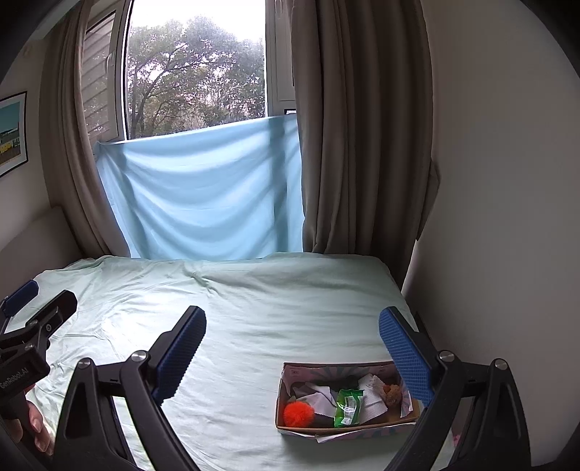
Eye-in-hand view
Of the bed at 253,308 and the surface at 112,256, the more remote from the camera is the surface at 112,256.
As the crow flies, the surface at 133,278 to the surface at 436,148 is 1415 mm.
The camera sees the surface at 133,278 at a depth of 850 mm.
